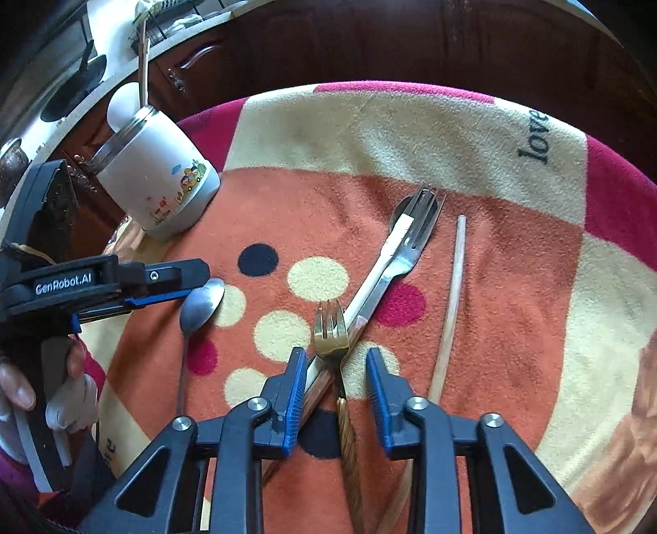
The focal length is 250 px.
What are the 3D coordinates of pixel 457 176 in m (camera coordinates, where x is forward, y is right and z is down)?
(0.146, 0.087, -0.079)

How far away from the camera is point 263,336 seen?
0.152 meters

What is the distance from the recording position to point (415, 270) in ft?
0.470

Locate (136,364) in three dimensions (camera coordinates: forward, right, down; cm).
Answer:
(17.3, -17.6, 6.6)

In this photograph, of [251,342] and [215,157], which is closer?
[251,342]

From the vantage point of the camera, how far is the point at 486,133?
12.9cm

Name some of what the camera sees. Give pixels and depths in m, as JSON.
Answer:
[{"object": "gold fork", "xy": [331, 329], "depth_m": 0.126}, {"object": "white chopstick", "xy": [380, 263], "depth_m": 0.139}, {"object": "white utensil cup", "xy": [158, 181], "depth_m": 0.172}, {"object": "steel fork", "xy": [411, 242], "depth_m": 0.146}]

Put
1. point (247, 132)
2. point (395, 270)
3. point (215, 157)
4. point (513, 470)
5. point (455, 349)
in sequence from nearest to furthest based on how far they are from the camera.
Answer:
point (513, 470) < point (455, 349) < point (395, 270) < point (247, 132) < point (215, 157)

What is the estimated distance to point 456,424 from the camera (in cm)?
6.7

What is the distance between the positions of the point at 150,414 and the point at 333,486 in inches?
6.12

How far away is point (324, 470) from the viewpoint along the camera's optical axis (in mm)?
111

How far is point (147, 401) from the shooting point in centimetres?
15.5

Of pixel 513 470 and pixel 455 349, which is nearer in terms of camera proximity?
pixel 513 470

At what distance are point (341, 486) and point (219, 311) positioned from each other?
0.457ft

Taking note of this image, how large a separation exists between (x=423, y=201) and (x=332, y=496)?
0.184 meters

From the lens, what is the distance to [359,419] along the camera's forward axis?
119 mm

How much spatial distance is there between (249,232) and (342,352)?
0.416ft

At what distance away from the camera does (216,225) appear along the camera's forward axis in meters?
0.211
